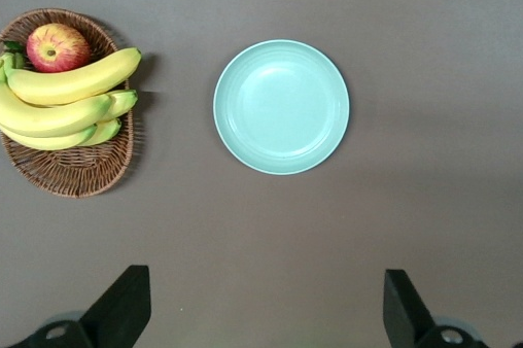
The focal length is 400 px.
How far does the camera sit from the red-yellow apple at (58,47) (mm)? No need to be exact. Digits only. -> 527
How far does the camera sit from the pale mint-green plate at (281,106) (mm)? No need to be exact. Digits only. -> 603
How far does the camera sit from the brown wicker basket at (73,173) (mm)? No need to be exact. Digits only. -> 626
